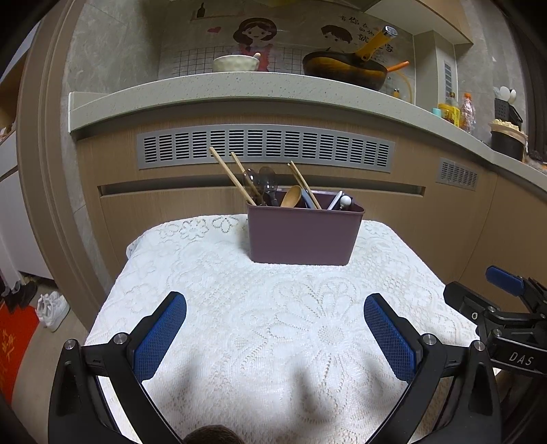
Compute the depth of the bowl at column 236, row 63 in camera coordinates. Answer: Roughly 0.347 m.
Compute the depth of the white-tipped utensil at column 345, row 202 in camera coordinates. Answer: Roughly 0.348 m.
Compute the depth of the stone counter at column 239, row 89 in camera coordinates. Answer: Roughly 0.310 m.
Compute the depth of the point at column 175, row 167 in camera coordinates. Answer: Roughly 0.384 m.
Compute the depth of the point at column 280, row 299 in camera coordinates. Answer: Roughly 0.277 m.
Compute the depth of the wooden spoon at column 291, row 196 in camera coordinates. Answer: Roughly 0.339 m.
